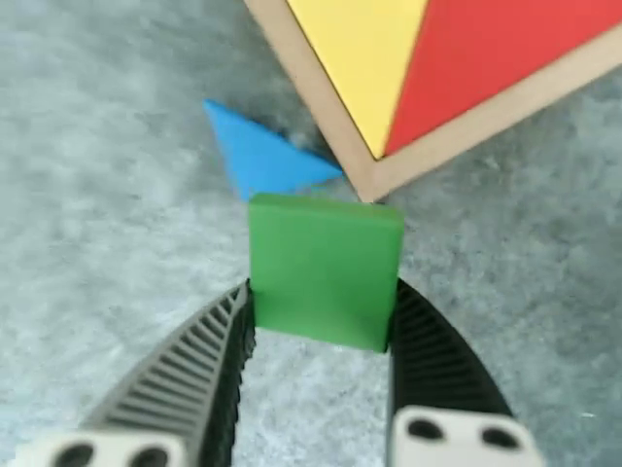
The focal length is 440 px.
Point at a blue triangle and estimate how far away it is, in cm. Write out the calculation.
Location: (264, 164)
Edges: (242, 197), (275, 134)
Apparent size = sqrt((275 - 242)^2 + (197 - 134)^2) = 71 px
Physical size ≈ 2.5 cm
Distance = focal length * physical size / apparent size = 440 * 2.5 / 71 = 15.5 cm
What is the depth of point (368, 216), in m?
0.10
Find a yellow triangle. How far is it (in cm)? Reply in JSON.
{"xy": [362, 39], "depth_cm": 13.1}
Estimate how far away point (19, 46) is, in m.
0.15
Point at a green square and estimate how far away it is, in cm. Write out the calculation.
Location: (325, 257)
Edges: (251, 262), (396, 280)
Apparent size = sqrt((396 - 251)^2 + (280 - 262)^2) = 146 px
Physical size ≈ 3.7 cm
Distance = focal length * physical size / apparent size = 440 * 3.7 / 146 = 11.2 cm
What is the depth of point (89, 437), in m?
0.07
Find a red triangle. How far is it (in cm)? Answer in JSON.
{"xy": [478, 46], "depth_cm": 12.9}
